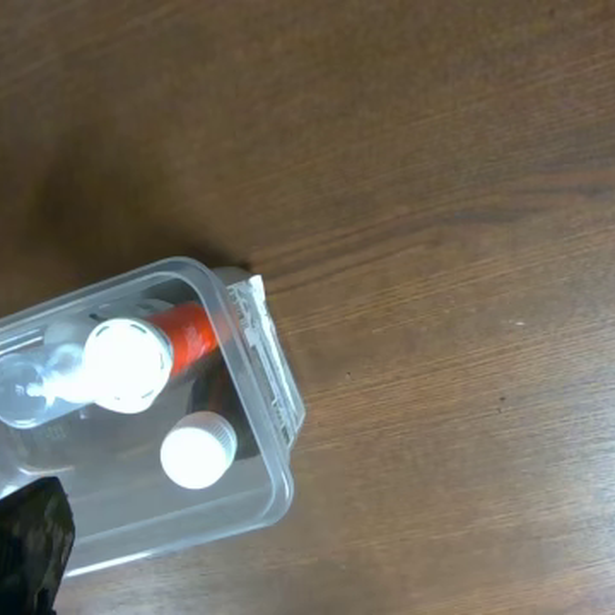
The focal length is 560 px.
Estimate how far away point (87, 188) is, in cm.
35.2
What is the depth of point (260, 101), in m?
0.329
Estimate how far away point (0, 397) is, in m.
0.214
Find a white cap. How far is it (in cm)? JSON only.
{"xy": [199, 446], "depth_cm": 24.2}
